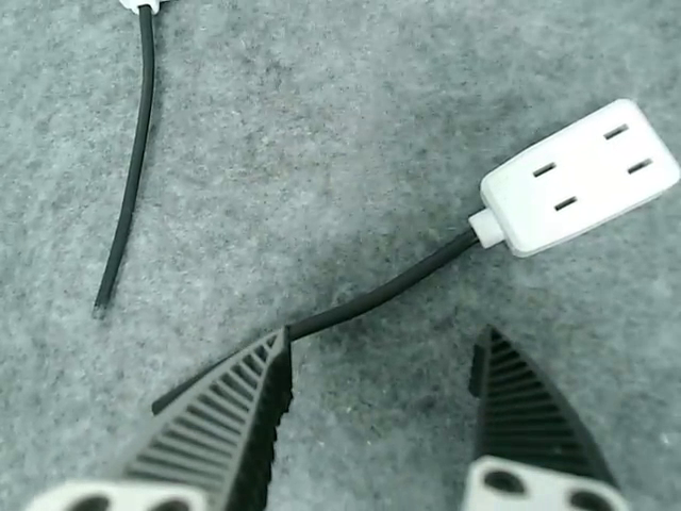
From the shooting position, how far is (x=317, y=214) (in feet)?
0.513

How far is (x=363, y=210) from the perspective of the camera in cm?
15.3

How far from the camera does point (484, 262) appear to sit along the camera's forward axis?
147 millimetres

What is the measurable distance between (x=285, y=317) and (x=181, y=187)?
0.184 ft

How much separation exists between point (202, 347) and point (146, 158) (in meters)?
0.067

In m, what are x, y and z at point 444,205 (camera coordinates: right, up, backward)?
(0.036, 0.015, -0.152)

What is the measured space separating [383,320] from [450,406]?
32mm

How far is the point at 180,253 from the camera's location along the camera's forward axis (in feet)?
0.530

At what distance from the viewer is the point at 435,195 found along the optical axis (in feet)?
0.500

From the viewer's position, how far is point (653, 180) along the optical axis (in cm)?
12.7

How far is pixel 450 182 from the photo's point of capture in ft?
0.499

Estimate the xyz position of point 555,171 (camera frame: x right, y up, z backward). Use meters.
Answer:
(0.062, 0.022, -0.133)

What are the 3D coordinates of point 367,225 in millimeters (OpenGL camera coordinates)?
(12, 9, -154)

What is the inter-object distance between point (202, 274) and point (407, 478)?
0.090m

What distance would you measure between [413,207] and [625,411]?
0.280 feet

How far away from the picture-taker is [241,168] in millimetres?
160

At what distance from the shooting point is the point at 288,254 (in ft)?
0.515

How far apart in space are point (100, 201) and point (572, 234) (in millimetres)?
150
